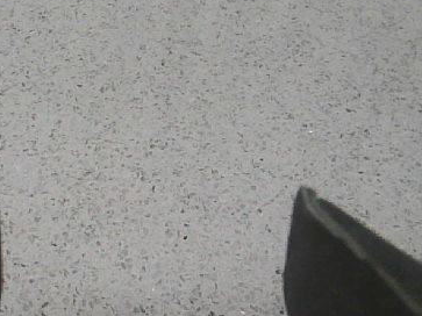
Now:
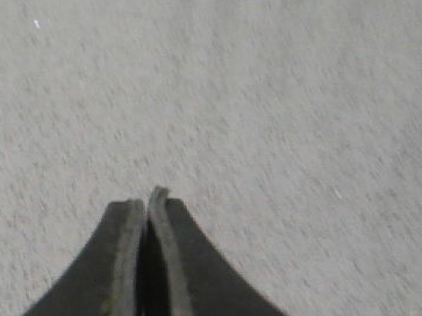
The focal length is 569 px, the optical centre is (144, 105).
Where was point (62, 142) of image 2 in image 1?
[25, 62]
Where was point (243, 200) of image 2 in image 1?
[215, 137]
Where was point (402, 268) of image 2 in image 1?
[368, 216]
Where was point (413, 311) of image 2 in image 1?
hidden
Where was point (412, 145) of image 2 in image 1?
[393, 77]
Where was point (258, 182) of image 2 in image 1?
[232, 117]
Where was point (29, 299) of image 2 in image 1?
out of view
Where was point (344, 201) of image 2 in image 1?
[318, 140]
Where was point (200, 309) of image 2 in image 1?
on the gripper
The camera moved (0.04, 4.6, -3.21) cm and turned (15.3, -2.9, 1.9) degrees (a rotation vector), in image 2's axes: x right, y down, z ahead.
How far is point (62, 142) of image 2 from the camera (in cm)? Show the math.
Match in image 1: (25, 62)
Lens distortion: small
Corrected for the turn = (25, 62) rotated by (-15.3, 2.9, -1.9) degrees = (54, 219)
Shift in y = 219 − 142 = 77 px
Pixels from centre = 219 − 105 = 114 px
Depth = (focal length × move down − pixels from centre × move ahead) / shift = (569 × 4.6 − 114 × (-3.21)) / 77 = (2617.4 − (-365.94)) / 77 = 2983.34 / 77 = 38.7 cm
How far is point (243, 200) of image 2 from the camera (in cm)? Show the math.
Match in image 1: (215, 137)
Lens distortion: small
Corrected for the turn = (215, 137) rotated by (-15.3, 2.9, -1.9) degrees = (253, 293)
Shift in y = 293 − 200 = 93 px
Pixels from centre = 293 − 105 = 188 px
Depth = (focal length × move down − pixels from centre × move ahead) / shift = (569 × 4.6 − 188 × (-3.21)) / 93 = (2617.4 − (-603.48)) / 93 = 3220.88 / 93 = 34.6 cm
